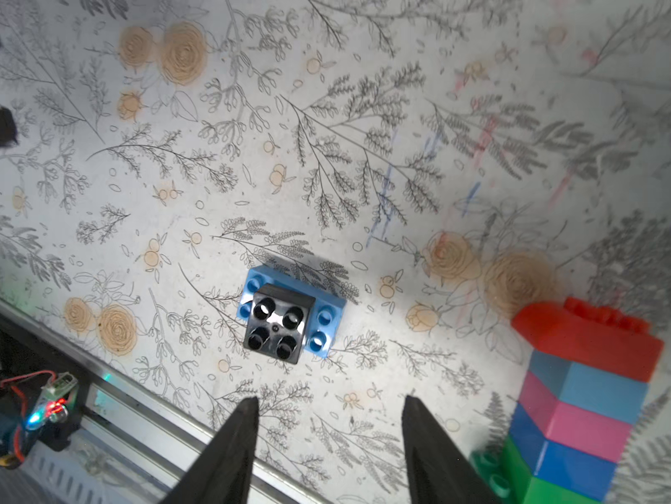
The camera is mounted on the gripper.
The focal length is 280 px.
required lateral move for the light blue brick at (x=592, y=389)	Right
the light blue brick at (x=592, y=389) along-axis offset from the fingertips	3 centimeters
